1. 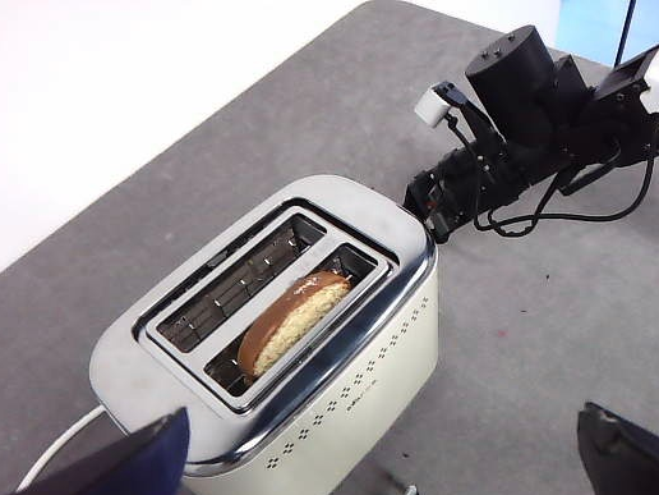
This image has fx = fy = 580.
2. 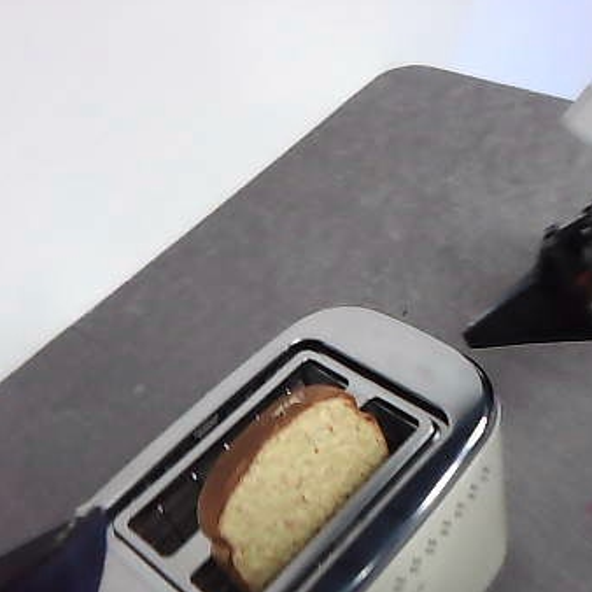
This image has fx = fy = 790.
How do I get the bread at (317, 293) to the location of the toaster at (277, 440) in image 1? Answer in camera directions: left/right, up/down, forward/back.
0.8 in to the left, 3.7 in down, 1.6 in back

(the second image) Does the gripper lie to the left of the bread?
no

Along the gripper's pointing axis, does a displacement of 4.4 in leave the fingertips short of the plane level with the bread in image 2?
yes

